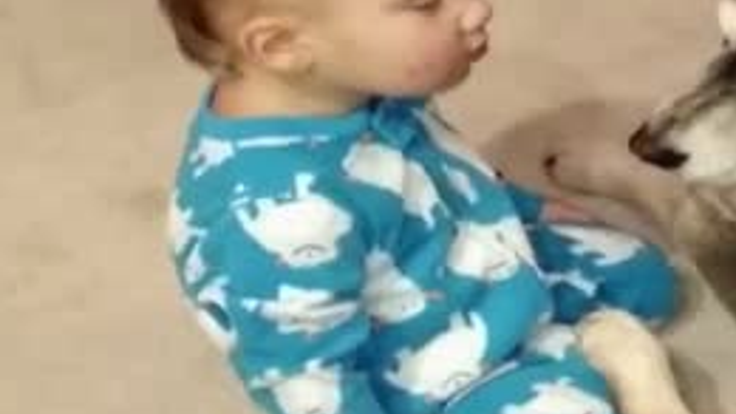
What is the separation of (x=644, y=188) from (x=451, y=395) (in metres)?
0.18

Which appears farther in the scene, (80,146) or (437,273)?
(80,146)

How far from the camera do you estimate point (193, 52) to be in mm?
1154

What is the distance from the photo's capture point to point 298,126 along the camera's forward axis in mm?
1093

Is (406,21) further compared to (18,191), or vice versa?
(18,191)

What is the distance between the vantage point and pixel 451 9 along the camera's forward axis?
3.64ft

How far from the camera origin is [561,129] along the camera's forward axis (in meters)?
1.23

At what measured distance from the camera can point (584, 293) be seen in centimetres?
116

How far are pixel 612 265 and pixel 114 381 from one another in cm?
31

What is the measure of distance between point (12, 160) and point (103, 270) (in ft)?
0.33

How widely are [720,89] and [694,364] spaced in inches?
6.1

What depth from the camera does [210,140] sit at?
112 centimetres

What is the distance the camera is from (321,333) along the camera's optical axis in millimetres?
1080

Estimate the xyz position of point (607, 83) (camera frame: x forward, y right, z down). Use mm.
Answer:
(1239, 143, -74)

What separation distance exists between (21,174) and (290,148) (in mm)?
290

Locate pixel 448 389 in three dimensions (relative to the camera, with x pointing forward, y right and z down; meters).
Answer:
(1.11, 0.04, 0.10)

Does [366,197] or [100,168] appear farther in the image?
[100,168]

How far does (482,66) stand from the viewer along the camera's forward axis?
1233mm

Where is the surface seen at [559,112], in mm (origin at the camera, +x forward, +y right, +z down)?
(1234, 114, -57)

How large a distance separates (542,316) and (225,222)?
183 millimetres

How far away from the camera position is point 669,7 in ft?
4.09
